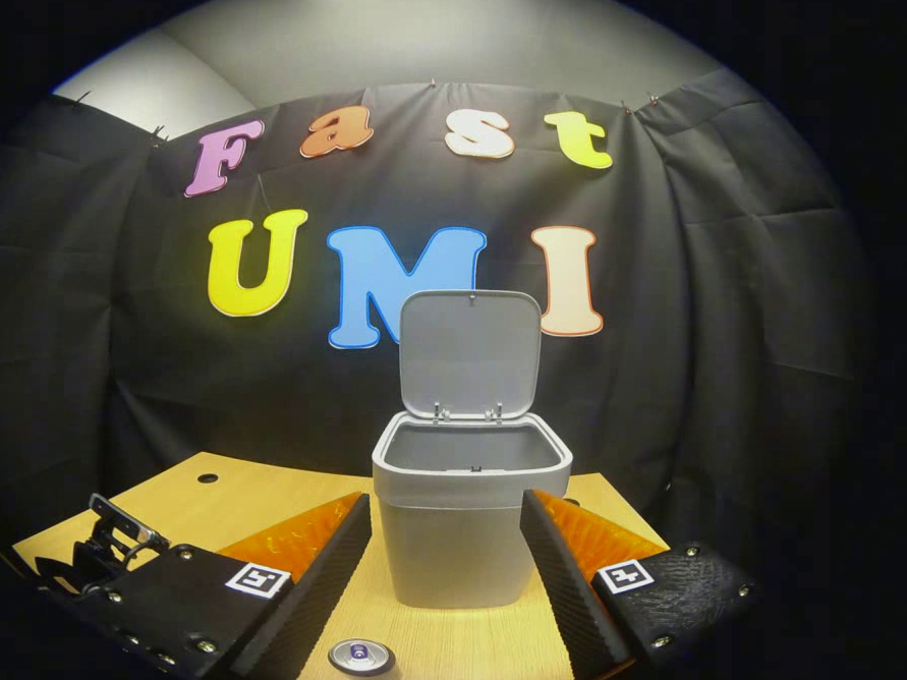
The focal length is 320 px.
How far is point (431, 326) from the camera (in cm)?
42.5
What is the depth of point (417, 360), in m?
0.44
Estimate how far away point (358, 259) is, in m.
0.65
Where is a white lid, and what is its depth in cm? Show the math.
Pixel: (470, 330)
Opposite edges: (400, 354), (539, 354)
Size in the image = 539 - 400 = 139 px
Physical size ≈ 19.3 cm
Distance = focal length × physical size / size in the image = 320 × 19.3 / 139 = 44.4 cm
